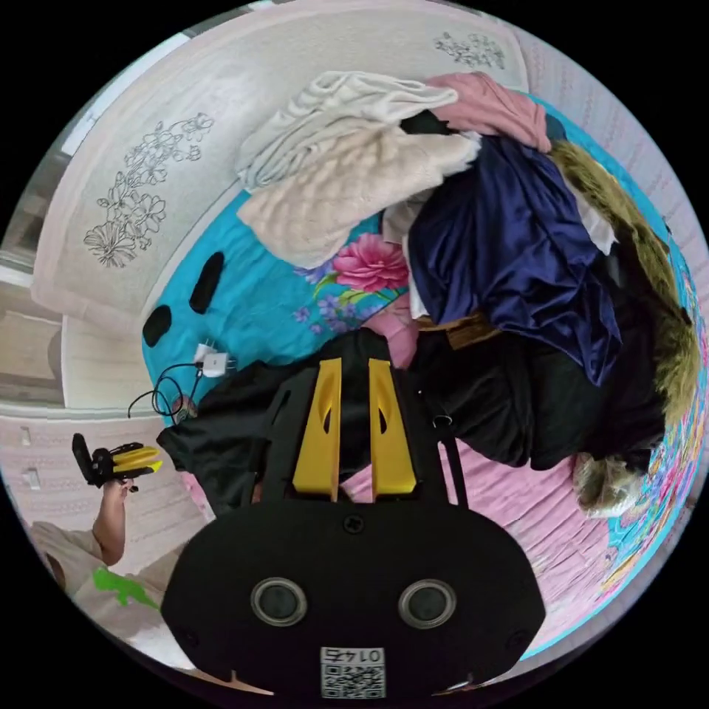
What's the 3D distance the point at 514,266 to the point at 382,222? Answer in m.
0.268 m
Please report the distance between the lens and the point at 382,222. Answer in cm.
35.2 cm
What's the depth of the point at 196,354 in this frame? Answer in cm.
43.6 cm
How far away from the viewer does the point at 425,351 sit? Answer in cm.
29.8 cm
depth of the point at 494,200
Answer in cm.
17.5 cm
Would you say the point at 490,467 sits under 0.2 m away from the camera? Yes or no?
no
